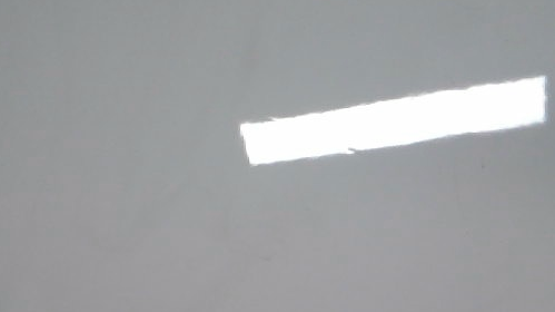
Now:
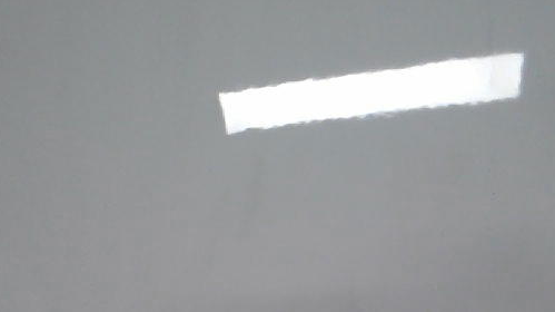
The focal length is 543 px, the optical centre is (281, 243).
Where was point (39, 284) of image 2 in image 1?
[27, 160]
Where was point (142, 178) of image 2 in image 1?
[137, 53]
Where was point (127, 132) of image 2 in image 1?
[122, 11]
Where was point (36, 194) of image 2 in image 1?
[29, 75]
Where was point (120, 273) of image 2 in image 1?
[111, 145]
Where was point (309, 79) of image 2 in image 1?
out of view
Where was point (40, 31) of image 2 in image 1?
out of view
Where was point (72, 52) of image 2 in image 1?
out of view
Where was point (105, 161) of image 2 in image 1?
[99, 40]
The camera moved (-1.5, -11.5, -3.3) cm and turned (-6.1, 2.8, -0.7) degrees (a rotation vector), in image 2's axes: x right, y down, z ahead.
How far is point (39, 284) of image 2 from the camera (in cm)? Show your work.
Same point in image 1: (27, 160)
Lens distortion: small
Without the rotation = (27, 160) rotated by (6.1, -2.8, 0.7) degrees = (-11, 93)
Shift in y = 93 - 284 = -191 px
Pixels from centre = 93 - 243 = -150 px
Depth = (focal length * move down - pixels from centre * move ahead) / shift = (543 * (-11.5) - (-150) * (-3.3)) / (-191) = (-6244.5 - 495) / (-191) = -6739.5 / (-191) = 35.3 cm
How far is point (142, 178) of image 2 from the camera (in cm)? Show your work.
Same point in image 1: (137, 53)
Lens distortion: small
Without the rotation = (137, 53) rotated by (6.1, -2.8, 0.7) degrees = (104, -20)
Shift in y = -20 - 178 = -198 px
Pixels from centre = -20 - 243 = -263 px
Depth = (focal length * move down - pixels from centre * move ahead) / shift = (543 * (-11.5) - (-263) * (-3.3)) / (-198) = (-6244.5 - 867.9) / (-198) = -7112.4 / (-198) = 35.9 cm
